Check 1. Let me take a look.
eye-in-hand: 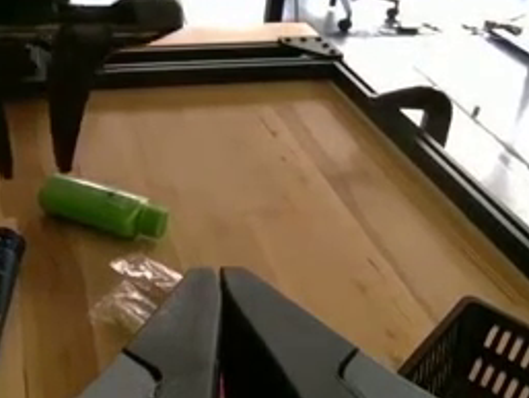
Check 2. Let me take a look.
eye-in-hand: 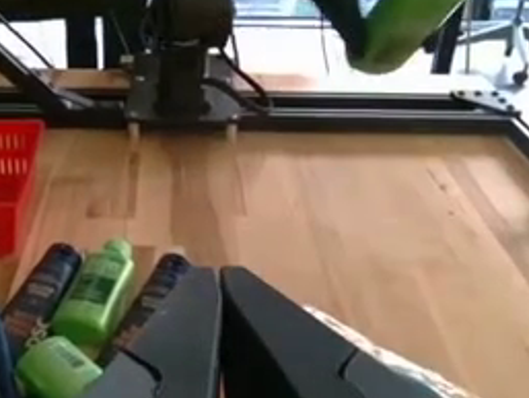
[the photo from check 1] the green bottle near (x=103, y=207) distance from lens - 48.5 centimetres
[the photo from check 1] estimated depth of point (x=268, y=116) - 69.5 centimetres
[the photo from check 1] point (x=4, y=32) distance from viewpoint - 34.1 centimetres
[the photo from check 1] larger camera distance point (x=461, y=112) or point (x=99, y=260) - point (x=461, y=112)
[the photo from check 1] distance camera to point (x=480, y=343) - 40.7 centimetres
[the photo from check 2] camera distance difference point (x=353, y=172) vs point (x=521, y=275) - 12.3 centimetres
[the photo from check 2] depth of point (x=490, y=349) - 48.5 centimetres
